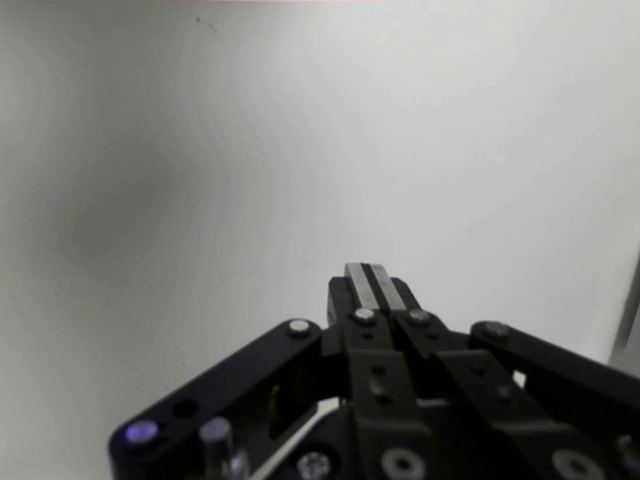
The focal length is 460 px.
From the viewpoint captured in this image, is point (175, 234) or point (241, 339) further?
point (241, 339)

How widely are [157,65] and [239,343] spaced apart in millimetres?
298

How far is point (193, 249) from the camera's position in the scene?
445mm

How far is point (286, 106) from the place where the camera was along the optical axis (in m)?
0.41

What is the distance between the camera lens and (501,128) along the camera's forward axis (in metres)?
0.48

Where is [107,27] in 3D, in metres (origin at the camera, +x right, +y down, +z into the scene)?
(-0.170, -0.170, 0.351)

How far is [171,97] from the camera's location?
38.4 cm

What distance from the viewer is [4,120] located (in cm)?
35.7

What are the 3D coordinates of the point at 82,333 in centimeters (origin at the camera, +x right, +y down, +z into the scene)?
(-24.6, 9.7, 45.1)

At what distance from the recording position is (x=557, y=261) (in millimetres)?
563

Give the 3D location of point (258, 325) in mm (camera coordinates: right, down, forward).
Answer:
(-69, 94, 499)

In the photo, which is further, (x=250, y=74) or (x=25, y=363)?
(x=25, y=363)

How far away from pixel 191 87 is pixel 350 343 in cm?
33.5

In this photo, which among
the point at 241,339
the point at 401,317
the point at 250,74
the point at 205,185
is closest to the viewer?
the point at 401,317

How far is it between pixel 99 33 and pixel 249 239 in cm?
22.1

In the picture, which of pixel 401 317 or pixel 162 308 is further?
pixel 162 308

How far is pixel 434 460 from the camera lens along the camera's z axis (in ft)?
0.24

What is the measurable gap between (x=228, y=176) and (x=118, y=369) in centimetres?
24.8

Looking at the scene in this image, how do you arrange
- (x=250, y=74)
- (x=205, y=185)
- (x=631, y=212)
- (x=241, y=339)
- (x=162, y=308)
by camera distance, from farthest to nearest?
1. (x=631, y=212)
2. (x=241, y=339)
3. (x=162, y=308)
4. (x=205, y=185)
5. (x=250, y=74)

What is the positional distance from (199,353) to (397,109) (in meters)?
0.33

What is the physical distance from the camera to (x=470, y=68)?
17.40 inches

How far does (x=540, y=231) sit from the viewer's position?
0.54 m

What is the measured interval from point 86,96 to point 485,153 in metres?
0.38
